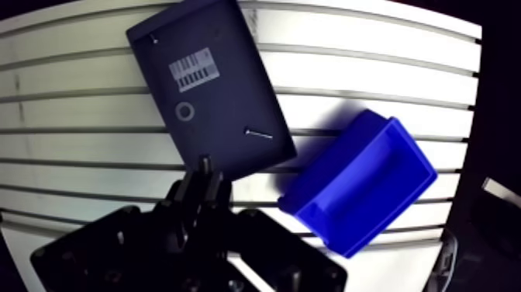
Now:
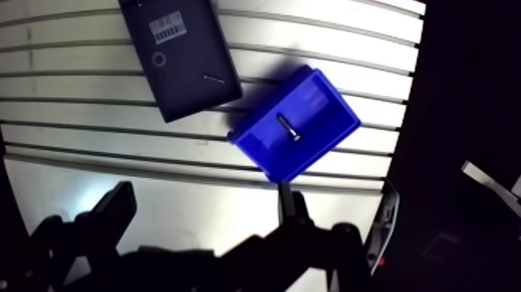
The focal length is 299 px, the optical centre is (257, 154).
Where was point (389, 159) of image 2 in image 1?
[449, 204]
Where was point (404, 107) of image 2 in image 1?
[465, 146]
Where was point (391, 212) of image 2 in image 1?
[450, 259]
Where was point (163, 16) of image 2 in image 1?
[187, 56]
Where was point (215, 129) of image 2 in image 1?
[261, 194]
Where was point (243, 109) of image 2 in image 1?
[294, 169]
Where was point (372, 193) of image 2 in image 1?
[431, 243]
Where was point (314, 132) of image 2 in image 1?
[377, 187]
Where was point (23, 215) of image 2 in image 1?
[28, 287]
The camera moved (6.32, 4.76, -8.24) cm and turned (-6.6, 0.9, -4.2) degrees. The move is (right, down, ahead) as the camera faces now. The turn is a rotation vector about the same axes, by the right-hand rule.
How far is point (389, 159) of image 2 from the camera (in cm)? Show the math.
In image 1: (449, 204)
Lens distortion: too large to triangulate
Depth ≈ 50.1 cm
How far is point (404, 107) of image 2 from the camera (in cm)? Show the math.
In image 1: (465, 146)
Lens distortion: too large to triangulate
Depth ≈ 45.9 cm
